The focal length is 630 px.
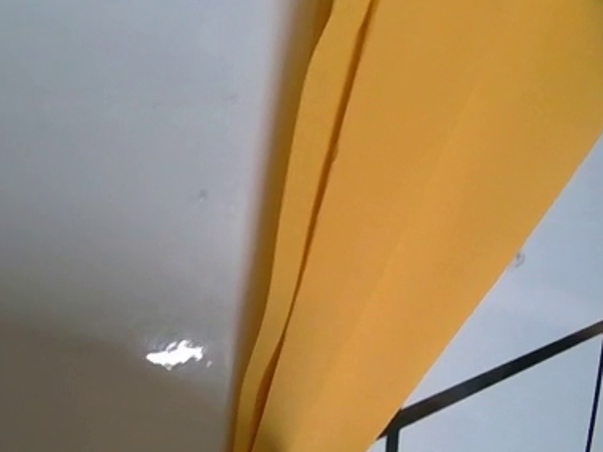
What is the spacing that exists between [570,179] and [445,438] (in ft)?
0.213

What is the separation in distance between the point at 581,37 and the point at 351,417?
0.094 meters

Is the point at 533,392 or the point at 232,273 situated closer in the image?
the point at 232,273

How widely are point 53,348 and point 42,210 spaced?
0.015 meters

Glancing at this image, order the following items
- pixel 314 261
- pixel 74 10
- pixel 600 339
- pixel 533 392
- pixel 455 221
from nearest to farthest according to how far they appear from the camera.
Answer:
1. pixel 74 10
2. pixel 314 261
3. pixel 455 221
4. pixel 533 392
5. pixel 600 339

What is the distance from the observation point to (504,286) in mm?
133

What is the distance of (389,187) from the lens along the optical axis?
100 millimetres

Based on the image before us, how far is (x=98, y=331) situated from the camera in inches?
2.75

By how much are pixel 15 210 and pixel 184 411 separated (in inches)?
1.34

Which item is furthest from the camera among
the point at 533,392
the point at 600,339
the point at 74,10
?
the point at 600,339

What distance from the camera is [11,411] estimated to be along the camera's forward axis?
0.209 ft

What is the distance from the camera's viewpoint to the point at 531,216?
135mm

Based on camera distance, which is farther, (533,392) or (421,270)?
(533,392)

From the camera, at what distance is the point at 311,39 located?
0.284 ft

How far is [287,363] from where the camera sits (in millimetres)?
88

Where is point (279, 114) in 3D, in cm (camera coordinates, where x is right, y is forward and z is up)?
(-0.3, 8.5, 1.5)

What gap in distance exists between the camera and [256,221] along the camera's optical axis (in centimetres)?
8.4

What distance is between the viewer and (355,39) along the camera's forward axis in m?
0.092

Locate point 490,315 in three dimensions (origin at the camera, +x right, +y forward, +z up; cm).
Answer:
(3.9, 13.0, -1.9)

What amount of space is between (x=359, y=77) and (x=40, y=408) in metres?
0.061

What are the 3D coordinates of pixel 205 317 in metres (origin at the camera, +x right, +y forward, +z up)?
(-0.012, 0.080, -0.012)

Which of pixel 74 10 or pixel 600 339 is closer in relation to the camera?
pixel 74 10
